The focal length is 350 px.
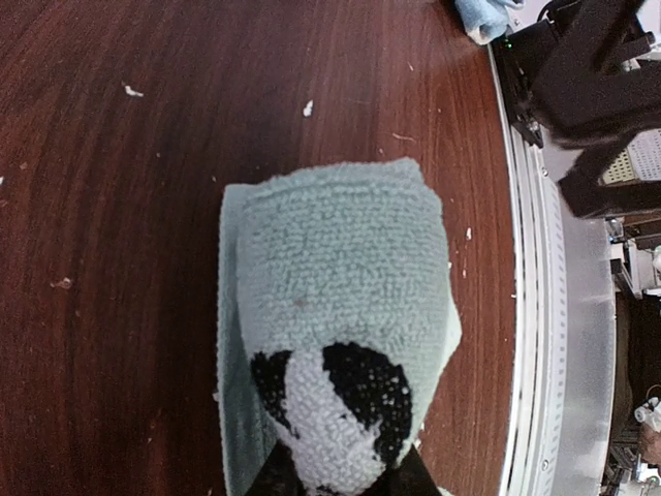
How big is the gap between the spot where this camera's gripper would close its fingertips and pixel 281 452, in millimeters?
31

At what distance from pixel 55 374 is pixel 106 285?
2.9cm

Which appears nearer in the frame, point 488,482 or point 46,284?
point 46,284

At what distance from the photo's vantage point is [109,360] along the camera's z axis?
7.7cm

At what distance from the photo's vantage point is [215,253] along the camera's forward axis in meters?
0.10

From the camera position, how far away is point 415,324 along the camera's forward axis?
69mm

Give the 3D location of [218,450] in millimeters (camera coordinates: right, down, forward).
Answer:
(-37, 58, 91)

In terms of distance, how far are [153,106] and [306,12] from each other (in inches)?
3.72

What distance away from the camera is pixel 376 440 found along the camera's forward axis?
62 mm

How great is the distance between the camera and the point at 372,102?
6.17 inches

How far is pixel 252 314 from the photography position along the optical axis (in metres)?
0.07

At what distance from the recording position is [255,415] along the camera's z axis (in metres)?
0.10

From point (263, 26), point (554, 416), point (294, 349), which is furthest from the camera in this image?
point (554, 416)

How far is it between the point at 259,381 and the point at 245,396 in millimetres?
33

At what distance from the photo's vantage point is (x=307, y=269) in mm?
67

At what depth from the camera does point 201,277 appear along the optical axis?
9.7 centimetres

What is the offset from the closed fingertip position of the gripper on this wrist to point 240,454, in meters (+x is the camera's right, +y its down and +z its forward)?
(-0.032, 0.008, 0.000)

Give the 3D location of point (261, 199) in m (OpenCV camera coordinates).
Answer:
(-0.016, -0.012, 0.070)

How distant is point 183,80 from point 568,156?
500mm

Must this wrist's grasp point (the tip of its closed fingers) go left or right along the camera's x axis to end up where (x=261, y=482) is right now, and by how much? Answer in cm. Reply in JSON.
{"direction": "left", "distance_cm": 1.7}

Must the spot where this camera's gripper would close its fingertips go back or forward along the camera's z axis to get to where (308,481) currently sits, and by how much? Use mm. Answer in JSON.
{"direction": "back", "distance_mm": 31}

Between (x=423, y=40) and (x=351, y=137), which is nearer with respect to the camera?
(x=351, y=137)

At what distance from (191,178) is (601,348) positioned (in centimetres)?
58.5

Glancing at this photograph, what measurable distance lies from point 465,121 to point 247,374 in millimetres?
208

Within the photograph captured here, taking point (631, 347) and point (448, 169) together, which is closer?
point (448, 169)

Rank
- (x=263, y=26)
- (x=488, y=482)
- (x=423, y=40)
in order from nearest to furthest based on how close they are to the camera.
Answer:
(x=263, y=26) → (x=488, y=482) → (x=423, y=40)

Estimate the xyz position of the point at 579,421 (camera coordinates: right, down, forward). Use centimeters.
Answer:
(29.5, 19.9, 32.4)
